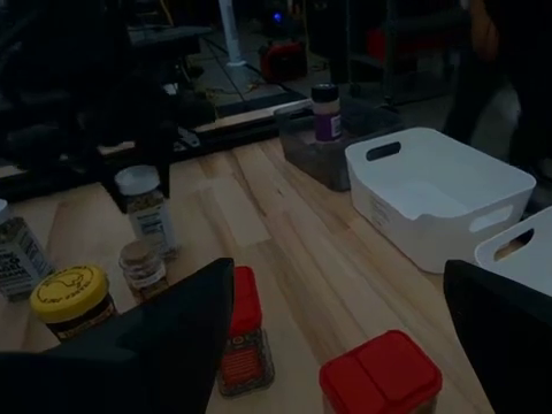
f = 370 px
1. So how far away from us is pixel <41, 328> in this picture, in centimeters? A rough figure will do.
About 40 cm
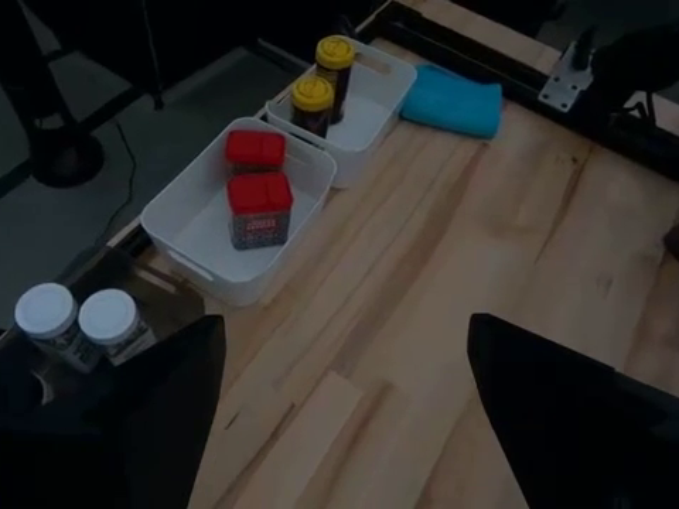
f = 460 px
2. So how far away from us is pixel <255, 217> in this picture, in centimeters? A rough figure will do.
About 48 cm
